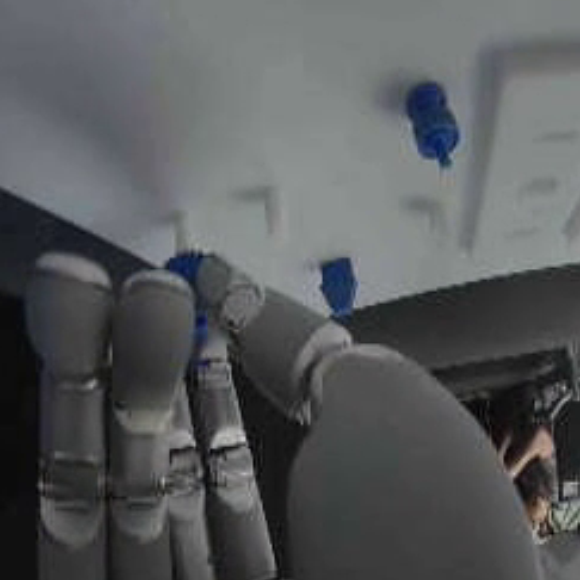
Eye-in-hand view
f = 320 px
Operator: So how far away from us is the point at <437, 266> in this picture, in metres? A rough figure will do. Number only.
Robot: 0.20
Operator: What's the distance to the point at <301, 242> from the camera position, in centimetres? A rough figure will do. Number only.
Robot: 17
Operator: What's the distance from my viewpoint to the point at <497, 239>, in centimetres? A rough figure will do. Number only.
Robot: 16
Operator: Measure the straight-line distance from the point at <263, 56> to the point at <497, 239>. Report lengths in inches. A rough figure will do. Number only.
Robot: 6
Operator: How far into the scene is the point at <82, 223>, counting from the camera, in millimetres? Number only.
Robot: 124
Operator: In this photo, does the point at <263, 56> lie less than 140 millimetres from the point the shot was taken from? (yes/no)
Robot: yes
